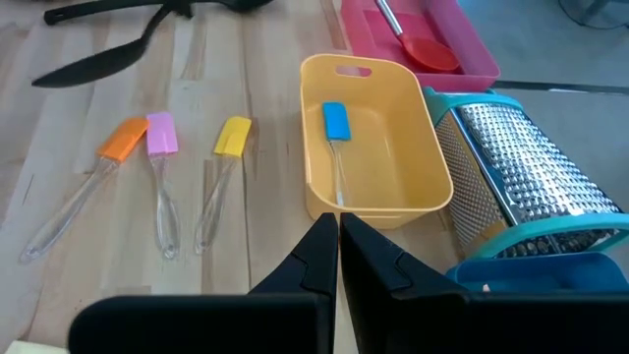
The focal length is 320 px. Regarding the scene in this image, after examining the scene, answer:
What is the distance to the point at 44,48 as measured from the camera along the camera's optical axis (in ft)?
1.341

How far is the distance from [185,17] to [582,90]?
2624 millimetres

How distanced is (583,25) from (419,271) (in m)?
3.656

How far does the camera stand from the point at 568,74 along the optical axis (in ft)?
7.288

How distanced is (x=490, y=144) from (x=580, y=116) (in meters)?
2.247

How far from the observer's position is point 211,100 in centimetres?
41.6

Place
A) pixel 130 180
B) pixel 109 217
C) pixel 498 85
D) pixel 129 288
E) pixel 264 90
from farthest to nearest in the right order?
pixel 498 85, pixel 264 90, pixel 130 180, pixel 109 217, pixel 129 288

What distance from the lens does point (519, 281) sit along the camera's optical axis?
1.164 ft

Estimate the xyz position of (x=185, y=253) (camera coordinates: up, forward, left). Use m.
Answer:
(-0.076, 0.312, 0.125)

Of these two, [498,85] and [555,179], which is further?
[498,85]

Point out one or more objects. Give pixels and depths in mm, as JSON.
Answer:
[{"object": "orange tray", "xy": [413, 147], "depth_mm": 385}]

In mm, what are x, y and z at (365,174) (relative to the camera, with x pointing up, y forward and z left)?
(1, 396, -64)

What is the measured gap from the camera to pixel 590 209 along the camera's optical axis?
278 mm

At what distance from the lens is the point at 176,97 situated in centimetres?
40.7

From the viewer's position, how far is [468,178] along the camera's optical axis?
0.333 metres

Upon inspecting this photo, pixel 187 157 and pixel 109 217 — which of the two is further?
pixel 187 157

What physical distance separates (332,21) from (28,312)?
552mm

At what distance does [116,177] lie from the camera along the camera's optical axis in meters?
0.338
